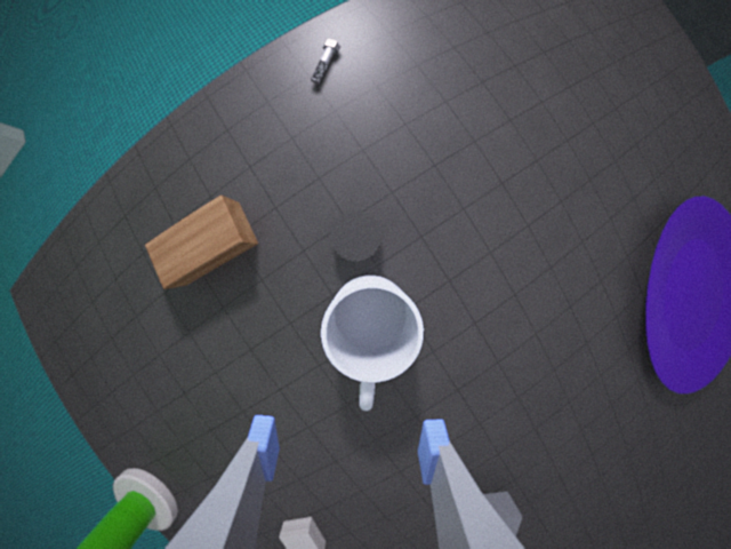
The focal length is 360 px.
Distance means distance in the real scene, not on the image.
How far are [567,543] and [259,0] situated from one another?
5.349 feet

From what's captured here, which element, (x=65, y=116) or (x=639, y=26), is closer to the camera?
(x=639, y=26)

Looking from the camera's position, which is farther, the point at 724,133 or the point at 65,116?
the point at 65,116

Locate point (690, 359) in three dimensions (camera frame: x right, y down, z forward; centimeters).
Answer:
(43.0, 11.3, 32.3)

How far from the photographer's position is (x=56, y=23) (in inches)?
37.39

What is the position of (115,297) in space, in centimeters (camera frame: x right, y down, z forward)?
(-27.3, 2.6, 32.4)

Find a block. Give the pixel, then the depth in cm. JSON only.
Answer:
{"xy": [201, 243], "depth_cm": 27.5}

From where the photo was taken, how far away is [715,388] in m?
0.335

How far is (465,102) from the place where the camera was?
314 mm

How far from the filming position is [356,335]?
1.057 ft

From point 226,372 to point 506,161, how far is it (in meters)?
0.345

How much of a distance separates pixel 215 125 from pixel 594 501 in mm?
646

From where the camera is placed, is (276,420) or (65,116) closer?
(276,420)

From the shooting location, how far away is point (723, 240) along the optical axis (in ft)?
1.021

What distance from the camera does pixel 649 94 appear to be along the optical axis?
0.312 m

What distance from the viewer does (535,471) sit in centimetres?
33.7

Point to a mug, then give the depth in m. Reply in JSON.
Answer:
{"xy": [371, 333], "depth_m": 0.322}

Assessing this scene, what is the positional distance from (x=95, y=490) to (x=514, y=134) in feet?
6.301

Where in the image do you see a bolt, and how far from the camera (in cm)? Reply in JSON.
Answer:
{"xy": [324, 60], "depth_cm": 29.9}

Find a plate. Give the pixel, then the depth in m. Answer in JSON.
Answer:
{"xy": [691, 296], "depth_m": 0.322}

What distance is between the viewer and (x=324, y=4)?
0.971m
